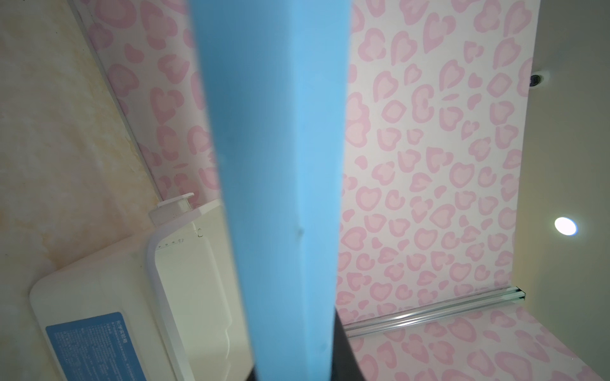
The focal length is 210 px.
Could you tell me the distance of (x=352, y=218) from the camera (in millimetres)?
602

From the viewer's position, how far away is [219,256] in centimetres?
44.7

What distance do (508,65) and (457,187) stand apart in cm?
29.3

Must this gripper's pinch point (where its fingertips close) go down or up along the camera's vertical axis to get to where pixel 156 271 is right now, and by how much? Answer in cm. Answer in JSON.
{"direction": "down", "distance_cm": 2.8}

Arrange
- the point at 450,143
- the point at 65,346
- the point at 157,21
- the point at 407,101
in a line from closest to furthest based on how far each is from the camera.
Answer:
the point at 65,346, the point at 157,21, the point at 407,101, the point at 450,143

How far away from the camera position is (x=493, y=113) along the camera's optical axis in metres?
0.543

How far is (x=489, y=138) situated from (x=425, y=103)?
0.209 meters

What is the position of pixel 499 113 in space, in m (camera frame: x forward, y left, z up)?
(0.544, -0.500, 0.186)

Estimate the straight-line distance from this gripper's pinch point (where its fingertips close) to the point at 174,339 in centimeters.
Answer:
21.5

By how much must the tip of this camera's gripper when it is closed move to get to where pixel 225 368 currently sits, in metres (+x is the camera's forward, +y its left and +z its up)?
(0.328, 0.154, -0.279)

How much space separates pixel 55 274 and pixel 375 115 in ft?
1.991

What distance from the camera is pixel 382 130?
537 millimetres

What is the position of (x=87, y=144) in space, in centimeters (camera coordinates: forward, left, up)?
(35.6, 36.0, 7.2)

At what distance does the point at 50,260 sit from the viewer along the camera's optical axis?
276 millimetres

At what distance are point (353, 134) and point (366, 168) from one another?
0.295ft

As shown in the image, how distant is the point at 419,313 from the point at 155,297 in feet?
2.494

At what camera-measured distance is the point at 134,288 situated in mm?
227

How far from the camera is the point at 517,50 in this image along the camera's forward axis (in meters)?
0.502

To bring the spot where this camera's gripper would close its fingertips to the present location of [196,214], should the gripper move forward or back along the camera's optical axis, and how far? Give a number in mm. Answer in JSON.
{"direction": "forward", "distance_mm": 229}

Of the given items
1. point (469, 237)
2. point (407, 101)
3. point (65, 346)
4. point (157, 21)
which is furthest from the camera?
point (469, 237)

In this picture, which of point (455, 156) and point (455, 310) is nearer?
point (455, 156)

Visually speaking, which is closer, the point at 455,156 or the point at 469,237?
the point at 455,156

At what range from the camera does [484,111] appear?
0.541 m

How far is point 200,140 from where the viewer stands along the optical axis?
505 millimetres

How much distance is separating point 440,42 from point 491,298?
728mm

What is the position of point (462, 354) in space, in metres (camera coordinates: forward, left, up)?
(0.591, -0.442, -0.426)

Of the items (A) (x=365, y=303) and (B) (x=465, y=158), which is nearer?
(B) (x=465, y=158)
